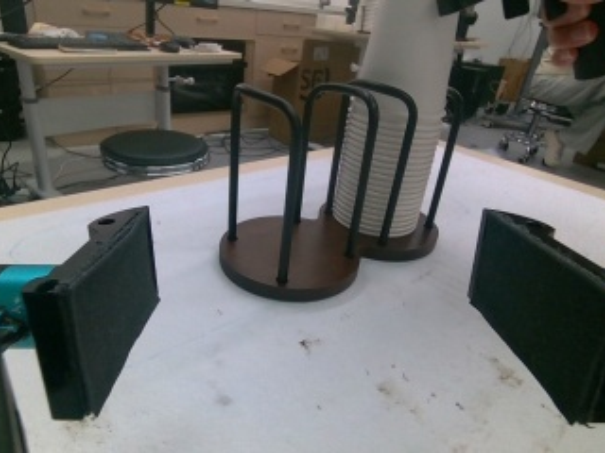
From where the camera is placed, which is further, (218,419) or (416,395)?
(416,395)

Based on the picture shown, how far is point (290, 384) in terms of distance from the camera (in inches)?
8.51

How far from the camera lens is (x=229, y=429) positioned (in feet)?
0.617

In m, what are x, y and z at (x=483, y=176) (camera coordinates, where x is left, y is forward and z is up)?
(-0.242, 0.569, 0.068)

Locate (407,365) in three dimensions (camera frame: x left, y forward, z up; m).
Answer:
(-0.060, 0.239, -0.080)

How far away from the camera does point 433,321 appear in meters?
0.277

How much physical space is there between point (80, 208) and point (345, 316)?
0.841ft

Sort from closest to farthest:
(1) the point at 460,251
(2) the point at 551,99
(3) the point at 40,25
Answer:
(1) the point at 460,251 < (3) the point at 40,25 < (2) the point at 551,99

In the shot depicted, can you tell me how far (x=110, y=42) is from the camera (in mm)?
1433

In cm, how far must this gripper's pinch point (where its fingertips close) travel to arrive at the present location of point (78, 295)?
6.3

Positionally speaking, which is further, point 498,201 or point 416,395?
point 498,201

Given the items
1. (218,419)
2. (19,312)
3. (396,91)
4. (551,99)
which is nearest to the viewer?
(19,312)

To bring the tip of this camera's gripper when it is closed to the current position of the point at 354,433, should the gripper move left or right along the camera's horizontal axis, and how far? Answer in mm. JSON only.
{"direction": "right", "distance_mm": 22}

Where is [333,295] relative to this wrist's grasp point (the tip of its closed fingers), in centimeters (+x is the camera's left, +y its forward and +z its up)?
(-1.9, 17.4, -4.0)

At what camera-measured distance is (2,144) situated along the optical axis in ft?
7.182

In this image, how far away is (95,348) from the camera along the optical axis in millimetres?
69

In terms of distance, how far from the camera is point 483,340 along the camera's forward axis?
0.875ft

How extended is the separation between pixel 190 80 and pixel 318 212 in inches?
95.25

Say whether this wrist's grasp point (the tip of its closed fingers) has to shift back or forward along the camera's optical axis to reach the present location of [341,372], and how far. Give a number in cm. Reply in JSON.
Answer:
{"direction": "forward", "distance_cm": 11.4}

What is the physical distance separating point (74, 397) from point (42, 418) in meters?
0.152

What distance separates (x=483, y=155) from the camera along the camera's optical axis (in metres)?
0.662

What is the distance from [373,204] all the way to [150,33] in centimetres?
187.9

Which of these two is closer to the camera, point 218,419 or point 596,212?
point 218,419

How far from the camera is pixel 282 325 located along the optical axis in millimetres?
256

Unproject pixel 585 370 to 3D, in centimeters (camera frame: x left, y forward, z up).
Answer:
(-4.6, 7.0, -2.4)

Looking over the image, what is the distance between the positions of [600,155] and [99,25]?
3.380 metres

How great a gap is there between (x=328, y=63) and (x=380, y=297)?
8.297ft
